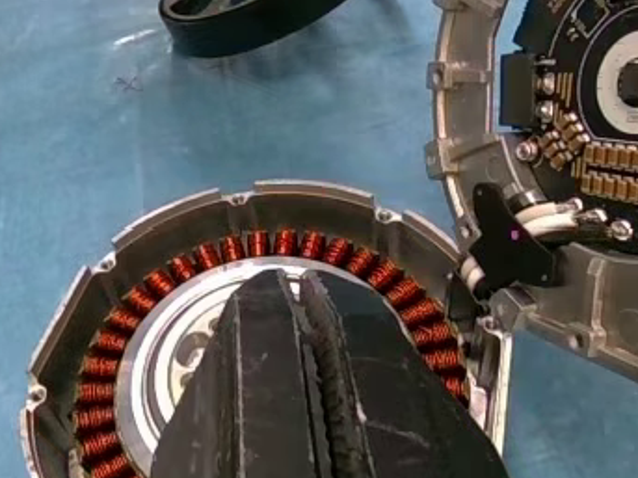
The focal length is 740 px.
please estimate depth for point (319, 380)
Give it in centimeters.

Point (319, 380) sits about 7.5 cm away.

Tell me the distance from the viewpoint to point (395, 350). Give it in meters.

It's roughly 0.078 m from the lens.

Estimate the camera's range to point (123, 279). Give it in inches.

Estimated at 6.3 in.

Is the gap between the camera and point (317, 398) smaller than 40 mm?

no

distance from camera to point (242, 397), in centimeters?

Roughly 6.9 cm.

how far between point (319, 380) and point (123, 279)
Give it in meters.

roughly 0.096 m

